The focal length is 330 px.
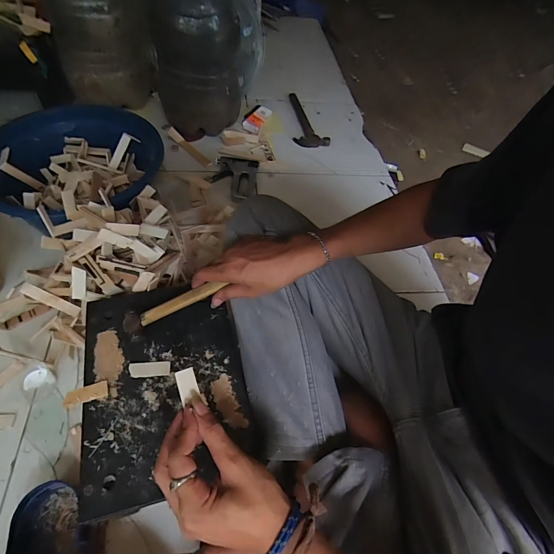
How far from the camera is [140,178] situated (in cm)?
80.0

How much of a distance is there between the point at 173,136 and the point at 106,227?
52.6cm

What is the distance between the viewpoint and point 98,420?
39.3 centimetres

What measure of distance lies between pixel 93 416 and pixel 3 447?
0.715 ft

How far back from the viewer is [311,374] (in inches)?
17.74

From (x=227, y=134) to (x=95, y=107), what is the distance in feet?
1.144

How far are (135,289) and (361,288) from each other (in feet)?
1.158

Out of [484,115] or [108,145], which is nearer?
[108,145]

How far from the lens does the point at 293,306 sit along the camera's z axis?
47.4cm

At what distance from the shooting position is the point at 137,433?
1.283 ft

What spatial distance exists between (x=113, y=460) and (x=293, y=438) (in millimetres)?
219

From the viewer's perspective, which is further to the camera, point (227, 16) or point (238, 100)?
point (238, 100)

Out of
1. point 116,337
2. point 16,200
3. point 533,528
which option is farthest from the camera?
point 16,200

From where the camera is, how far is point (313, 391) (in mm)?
446

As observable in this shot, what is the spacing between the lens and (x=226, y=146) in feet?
3.063

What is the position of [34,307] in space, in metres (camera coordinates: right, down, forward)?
(-0.456, 0.057, 0.595)

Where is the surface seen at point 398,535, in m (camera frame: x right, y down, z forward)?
(0.131, 0.280, 0.361)

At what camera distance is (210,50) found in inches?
28.71

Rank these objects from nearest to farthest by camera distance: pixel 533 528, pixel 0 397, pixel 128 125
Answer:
pixel 533 528 → pixel 0 397 → pixel 128 125

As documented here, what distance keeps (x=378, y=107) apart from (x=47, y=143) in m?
1.366

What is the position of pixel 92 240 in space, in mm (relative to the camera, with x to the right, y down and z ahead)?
(-287, -57, 497)

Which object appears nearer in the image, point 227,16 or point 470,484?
point 470,484

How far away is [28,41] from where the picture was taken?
2.448 ft
